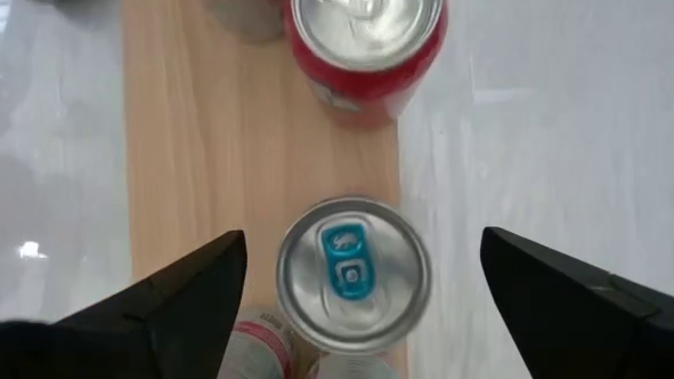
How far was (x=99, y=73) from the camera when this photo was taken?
0.310 m

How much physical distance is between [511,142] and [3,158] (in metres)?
0.432

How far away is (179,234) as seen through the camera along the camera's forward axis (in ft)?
0.857

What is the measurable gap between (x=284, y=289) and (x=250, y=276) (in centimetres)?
14.7

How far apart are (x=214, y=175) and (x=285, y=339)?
0.121 metres

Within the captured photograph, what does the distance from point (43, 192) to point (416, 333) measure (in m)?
0.341

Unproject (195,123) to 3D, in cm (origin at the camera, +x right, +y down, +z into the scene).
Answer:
(-10.0, -4.7, 25.9)

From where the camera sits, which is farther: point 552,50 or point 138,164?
point 552,50

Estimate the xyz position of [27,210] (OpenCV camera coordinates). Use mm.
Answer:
(-273, 19, 317)

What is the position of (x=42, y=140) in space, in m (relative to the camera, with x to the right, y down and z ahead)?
(-0.258, -0.042, 0.315)

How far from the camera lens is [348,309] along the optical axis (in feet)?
0.390

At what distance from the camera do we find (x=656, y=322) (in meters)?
0.063

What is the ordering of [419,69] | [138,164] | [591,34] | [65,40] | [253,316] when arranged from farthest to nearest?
[65,40], [591,34], [138,164], [253,316], [419,69]

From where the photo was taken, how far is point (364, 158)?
0.826ft

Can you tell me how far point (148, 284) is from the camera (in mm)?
69

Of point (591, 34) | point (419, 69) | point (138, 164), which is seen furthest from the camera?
point (591, 34)

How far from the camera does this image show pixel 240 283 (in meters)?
0.098

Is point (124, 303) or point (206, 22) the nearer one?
point (124, 303)

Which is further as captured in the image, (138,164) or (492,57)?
(492,57)

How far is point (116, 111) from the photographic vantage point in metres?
0.309

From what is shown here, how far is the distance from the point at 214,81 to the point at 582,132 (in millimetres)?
277

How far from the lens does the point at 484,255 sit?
111 mm

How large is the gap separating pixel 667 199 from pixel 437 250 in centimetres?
17.5
